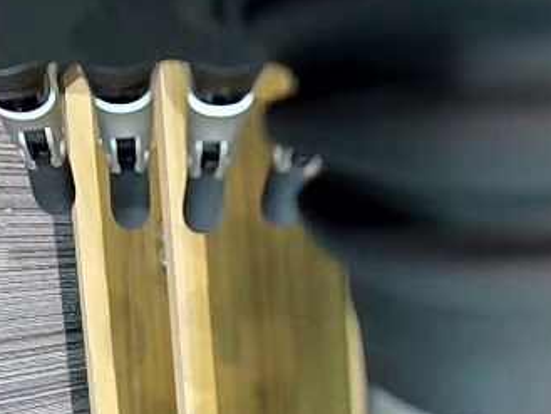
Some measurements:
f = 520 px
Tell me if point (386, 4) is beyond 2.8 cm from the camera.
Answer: yes
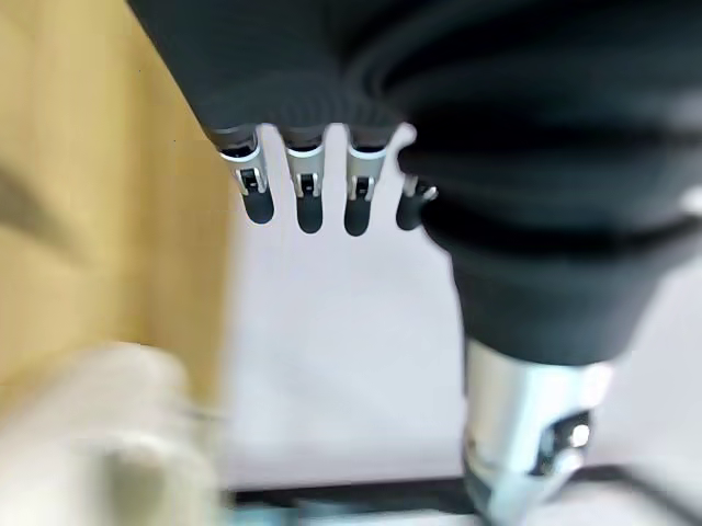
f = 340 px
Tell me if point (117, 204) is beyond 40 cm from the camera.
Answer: no
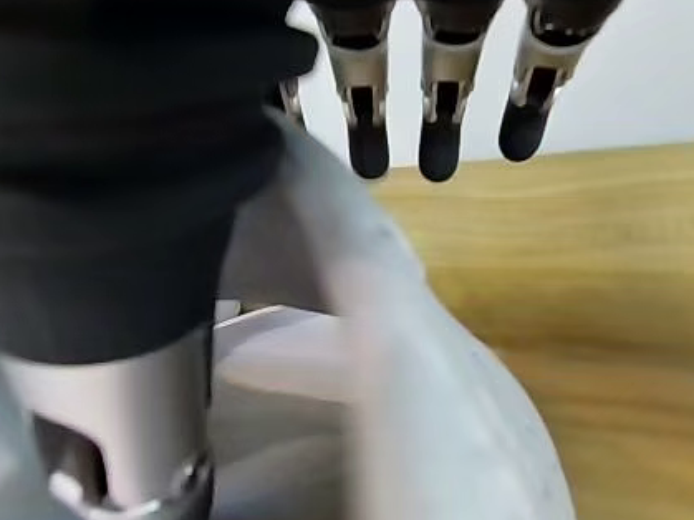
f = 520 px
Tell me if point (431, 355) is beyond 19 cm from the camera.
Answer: no
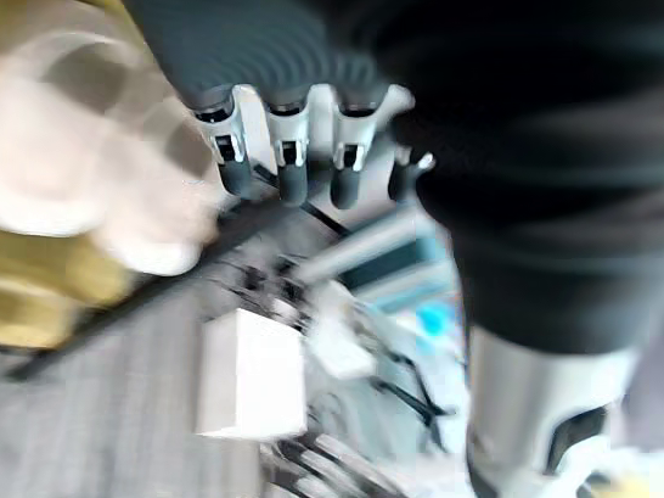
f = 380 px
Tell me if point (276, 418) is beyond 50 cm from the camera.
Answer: yes
